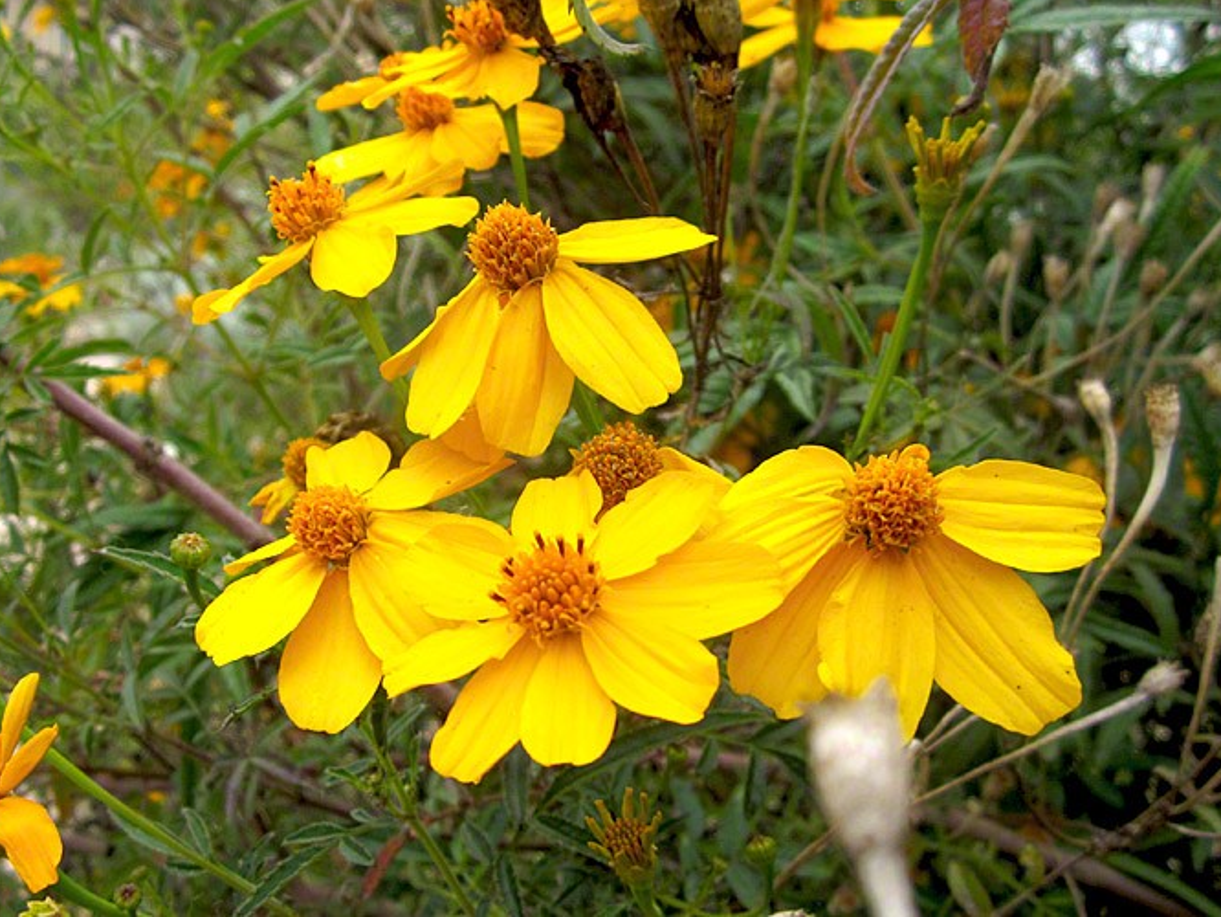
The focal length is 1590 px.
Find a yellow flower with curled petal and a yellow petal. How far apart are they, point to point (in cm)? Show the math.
Yellow flower with curled petal: at (582, 620), depth ≈ 16.9 cm
Yellow petal: at (994, 640), depth ≈ 16.8 cm
Gap in the image plane ≈ 4.4 cm
Depth gap = 16.9 - 16.8 = 0.1 cm
Straight-line distance = √(gap in the image plane² + depth gap²) = √(4.4² + 0.1²) = 4.4 cm
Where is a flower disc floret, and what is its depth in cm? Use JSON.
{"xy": [550, 587], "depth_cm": 16.9}
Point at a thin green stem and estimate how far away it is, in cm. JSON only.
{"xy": [899, 329], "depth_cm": 18.4}
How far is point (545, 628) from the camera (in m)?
0.169
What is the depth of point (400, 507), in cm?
18.9
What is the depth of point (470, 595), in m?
0.174
